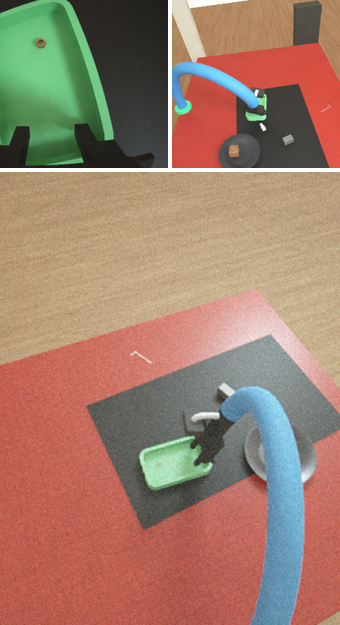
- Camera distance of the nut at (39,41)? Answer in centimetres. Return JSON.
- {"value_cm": 14.5}
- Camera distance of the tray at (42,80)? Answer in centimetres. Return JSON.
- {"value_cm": 13.9}
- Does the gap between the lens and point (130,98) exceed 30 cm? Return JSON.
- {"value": false}
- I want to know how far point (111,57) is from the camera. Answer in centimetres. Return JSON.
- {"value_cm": 15.4}
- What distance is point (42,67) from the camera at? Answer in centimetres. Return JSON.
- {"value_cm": 14.2}
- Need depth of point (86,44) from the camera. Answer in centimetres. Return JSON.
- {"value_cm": 12.9}
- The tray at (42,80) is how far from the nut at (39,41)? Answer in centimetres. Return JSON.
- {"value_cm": 4.3}
